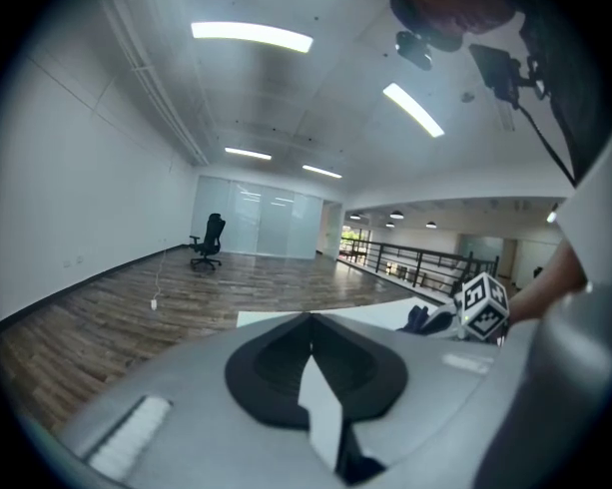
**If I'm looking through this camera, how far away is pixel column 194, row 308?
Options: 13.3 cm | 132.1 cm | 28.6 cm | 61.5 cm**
132.1 cm

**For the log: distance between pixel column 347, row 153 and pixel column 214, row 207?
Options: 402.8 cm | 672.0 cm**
402.8 cm

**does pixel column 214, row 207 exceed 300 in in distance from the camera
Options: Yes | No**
No

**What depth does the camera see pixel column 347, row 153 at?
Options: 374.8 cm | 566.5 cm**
374.8 cm

